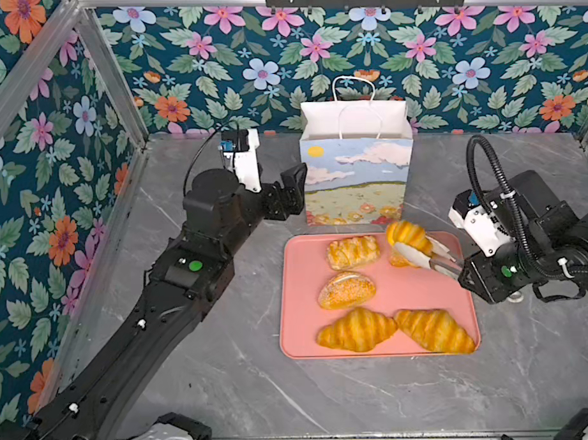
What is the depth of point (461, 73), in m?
1.118
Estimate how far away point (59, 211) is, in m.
0.953
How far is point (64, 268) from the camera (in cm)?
96.4
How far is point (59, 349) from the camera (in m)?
0.939
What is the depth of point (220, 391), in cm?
84.5
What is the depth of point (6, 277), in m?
0.807
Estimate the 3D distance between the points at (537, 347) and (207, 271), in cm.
65.7
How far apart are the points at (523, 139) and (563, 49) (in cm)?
25.8
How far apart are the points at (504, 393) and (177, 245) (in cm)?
62.9
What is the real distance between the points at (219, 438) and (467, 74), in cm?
92.7
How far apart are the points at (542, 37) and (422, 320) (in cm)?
67.5
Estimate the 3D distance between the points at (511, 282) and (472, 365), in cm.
34.4
